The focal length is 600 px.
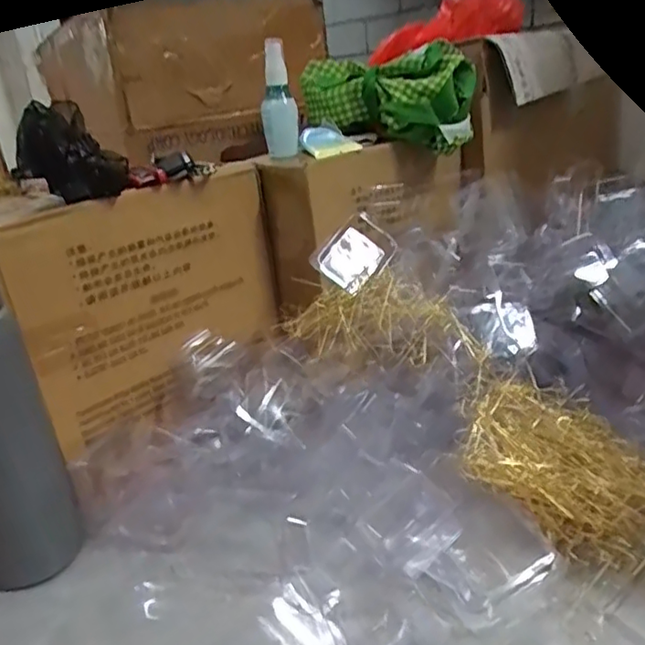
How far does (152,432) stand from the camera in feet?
1.855

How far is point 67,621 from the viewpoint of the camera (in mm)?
460

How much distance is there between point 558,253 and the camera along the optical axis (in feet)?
2.221

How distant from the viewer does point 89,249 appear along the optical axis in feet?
1.806

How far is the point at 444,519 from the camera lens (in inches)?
18.17

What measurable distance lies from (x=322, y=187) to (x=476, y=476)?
1.118 ft

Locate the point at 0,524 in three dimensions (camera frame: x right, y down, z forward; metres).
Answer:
(-0.268, 0.168, 0.500)

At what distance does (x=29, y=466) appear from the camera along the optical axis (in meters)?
0.487

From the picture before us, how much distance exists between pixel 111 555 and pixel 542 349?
0.482 metres

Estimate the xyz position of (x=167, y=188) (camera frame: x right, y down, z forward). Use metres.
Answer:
(-0.152, -0.131, 0.590)

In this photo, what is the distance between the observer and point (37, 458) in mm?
487

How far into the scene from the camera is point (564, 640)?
1.278ft

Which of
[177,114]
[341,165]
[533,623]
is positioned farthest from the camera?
[177,114]

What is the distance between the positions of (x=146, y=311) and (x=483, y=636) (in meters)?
0.417

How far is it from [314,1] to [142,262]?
0.506m

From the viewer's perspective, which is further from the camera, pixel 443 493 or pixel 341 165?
pixel 341 165

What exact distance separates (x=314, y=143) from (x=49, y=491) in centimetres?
46.1

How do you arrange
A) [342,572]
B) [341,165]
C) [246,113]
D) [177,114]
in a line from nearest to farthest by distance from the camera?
[342,572], [341,165], [246,113], [177,114]

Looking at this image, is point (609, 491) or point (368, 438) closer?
point (609, 491)

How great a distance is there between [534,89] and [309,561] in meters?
0.632

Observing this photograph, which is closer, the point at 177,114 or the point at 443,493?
the point at 443,493

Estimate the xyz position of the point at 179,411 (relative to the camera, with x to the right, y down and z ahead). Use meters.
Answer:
(-0.152, 0.095, 0.639)

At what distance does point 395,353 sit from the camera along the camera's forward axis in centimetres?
56.9
